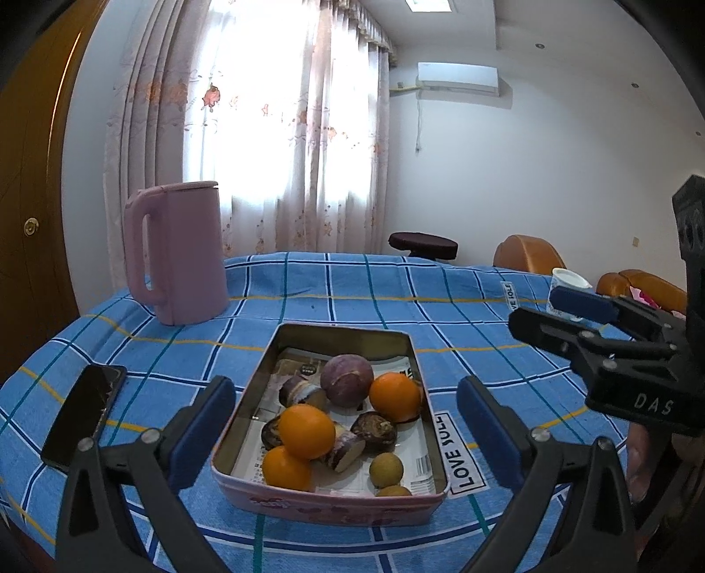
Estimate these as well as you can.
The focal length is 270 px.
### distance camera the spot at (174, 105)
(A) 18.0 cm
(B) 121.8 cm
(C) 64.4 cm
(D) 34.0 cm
C

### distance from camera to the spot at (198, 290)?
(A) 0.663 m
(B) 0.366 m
B

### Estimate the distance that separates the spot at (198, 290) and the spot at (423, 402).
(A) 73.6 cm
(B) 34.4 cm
B

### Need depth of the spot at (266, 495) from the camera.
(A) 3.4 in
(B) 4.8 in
B

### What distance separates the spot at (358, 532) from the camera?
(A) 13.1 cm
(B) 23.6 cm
A

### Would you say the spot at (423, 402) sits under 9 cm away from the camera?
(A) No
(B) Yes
A

